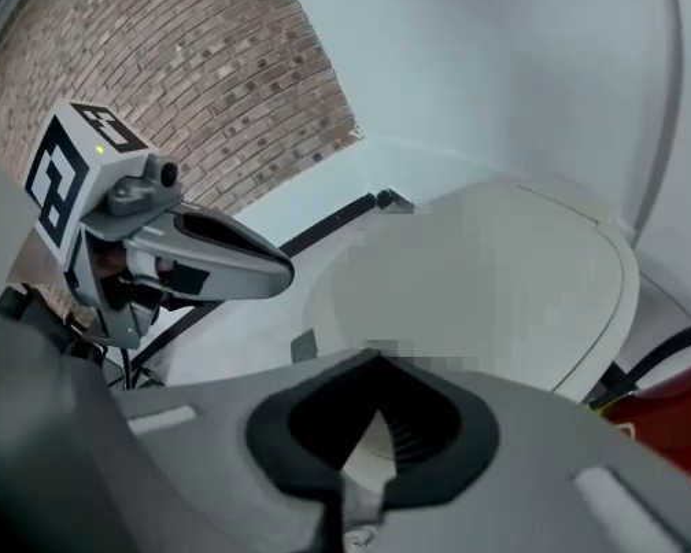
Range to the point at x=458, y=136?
0.321 m
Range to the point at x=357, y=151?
0.884 m
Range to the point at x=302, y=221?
1.022 m
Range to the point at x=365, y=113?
0.658 m
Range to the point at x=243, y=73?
0.578 m
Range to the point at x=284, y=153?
0.836 m
